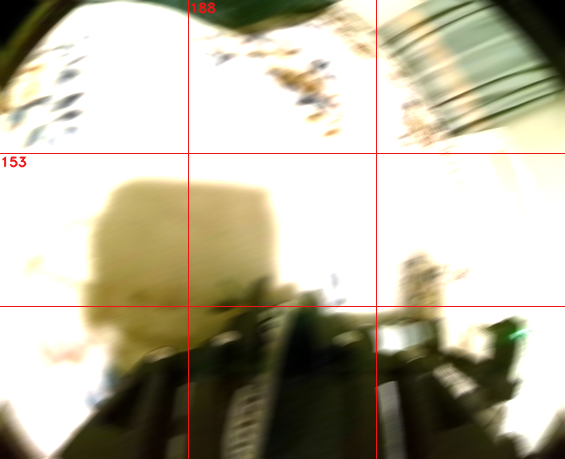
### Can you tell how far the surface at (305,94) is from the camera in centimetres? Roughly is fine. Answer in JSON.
{"estimate_cm": 19}

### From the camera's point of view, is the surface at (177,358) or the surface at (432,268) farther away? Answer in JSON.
{"estimate": "surface at (432,268)"}

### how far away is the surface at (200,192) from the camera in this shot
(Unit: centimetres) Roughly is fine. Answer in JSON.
{"estimate_cm": 12}

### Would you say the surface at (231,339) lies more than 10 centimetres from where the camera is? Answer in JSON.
{"estimate": false}

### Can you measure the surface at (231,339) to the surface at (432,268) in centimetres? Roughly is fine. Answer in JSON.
{"estimate_cm": 36}

